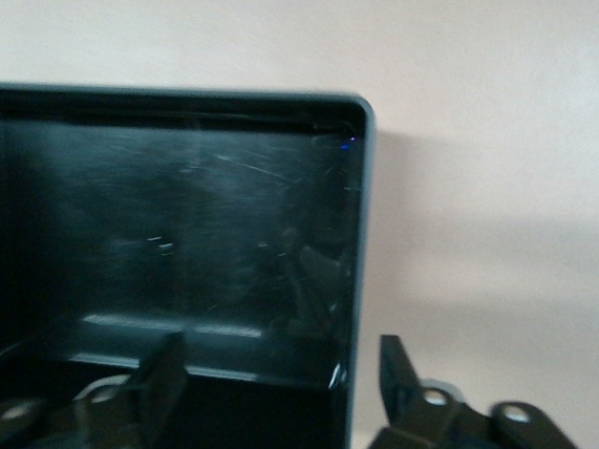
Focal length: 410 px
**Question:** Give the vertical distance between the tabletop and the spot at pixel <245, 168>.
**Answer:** Its height is 2.8 cm.

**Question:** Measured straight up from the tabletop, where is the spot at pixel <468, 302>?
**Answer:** Its height is 0.0 cm.

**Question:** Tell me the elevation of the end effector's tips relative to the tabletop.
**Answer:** The tips are 16.6 cm up.

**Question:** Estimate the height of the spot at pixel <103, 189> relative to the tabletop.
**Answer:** It's 2.7 cm up.

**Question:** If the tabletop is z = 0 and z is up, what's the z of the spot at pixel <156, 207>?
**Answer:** Its height is 2.6 cm.

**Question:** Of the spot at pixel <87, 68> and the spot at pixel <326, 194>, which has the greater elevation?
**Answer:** It's the spot at pixel <326, 194>.

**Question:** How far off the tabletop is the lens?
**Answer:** The camera is at 31.6 cm.

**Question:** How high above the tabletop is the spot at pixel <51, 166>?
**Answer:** It's 2.8 cm up.

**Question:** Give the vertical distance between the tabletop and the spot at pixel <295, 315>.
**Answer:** It's 2.4 cm up.

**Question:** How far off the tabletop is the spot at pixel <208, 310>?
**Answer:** Its height is 2.5 cm.

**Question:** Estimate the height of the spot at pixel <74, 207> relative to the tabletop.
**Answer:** It's 2.6 cm up.

